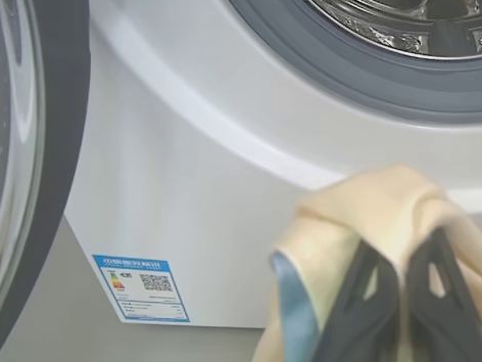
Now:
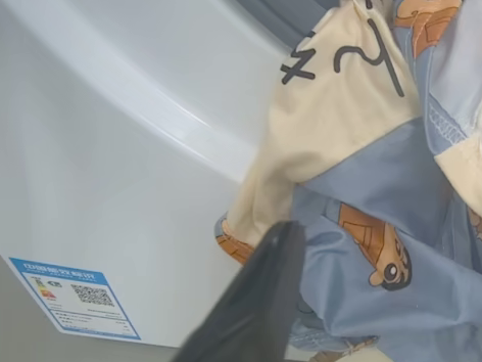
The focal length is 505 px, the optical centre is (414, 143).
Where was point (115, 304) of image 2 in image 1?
[173, 289]
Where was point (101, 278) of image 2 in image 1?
[165, 266]
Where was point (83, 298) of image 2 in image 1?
[147, 286]
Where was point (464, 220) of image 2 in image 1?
hidden
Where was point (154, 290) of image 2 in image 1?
[206, 274]
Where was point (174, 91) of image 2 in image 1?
[232, 114]
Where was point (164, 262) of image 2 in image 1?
[217, 247]
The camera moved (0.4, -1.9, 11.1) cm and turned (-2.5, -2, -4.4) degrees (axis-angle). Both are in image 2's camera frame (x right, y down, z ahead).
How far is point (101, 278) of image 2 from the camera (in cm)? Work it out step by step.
Match in image 1: (165, 266)
Lens distortion: small
Corrected for the turn = (165, 266) rotated by (2.5, 2, 4.4) degrees = (181, 223)
Disparity in x = 181 − 101 = 80 px
Pixels from centre = 181 − 414 = -233 px
Depth = (focal length × move right − pixels from centre × move ahead) ÷ disparity = (505 × 0.4 − (-233) × 11.1) ÷ 80 = (202 − (-2586.3)) ÷ 80 = 2788.3 ÷ 80 = 34.9 cm
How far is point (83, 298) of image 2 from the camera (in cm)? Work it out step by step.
Match in image 1: (147, 286)
Lens distortion: too large to triangulate
Estimated depth ≈ 36.2 cm
